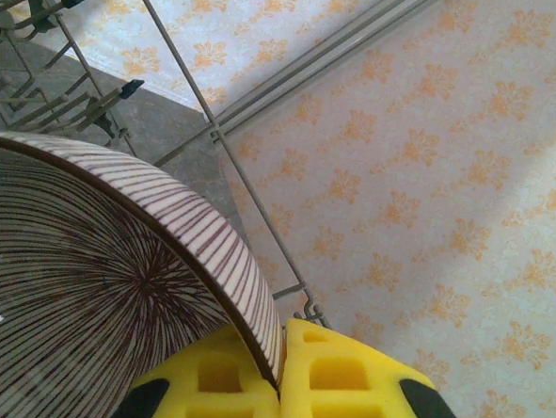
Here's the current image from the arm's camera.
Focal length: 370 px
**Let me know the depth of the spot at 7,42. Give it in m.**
0.357

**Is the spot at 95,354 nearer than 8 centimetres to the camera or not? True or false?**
false

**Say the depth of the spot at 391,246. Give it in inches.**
20.9

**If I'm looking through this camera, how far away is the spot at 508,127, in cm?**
46.7

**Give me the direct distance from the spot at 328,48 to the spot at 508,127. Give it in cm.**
27.7

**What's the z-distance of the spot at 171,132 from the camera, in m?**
0.525

